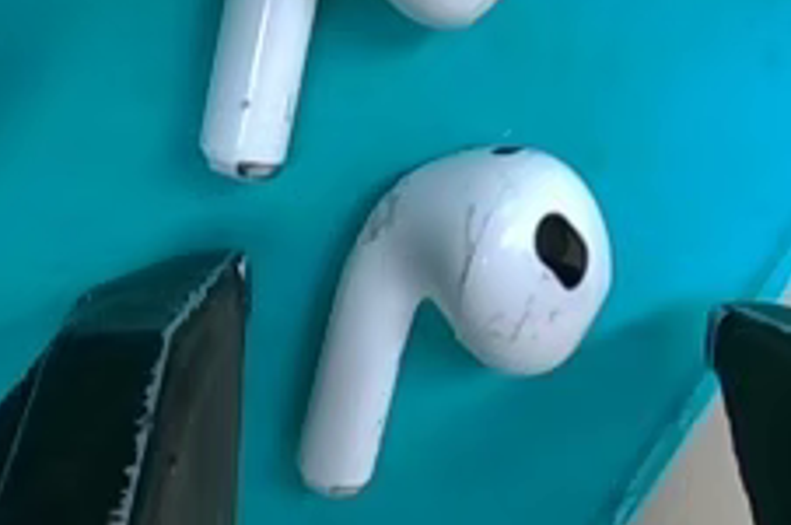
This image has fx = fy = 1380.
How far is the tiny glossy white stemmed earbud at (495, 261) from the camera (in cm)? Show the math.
True size: about 2.4 cm
Opposite edges: (315, 374), (597, 199)
Apparent size = sqrt((597 - 315)^2 + (374 - 199)^2) = 332 px
Distance from the camera = focal length * true size / apparent size = 1380 * 2.4 / 332 = 10.0 cm
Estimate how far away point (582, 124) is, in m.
0.10
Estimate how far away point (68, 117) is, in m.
0.10
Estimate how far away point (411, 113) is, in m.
0.10
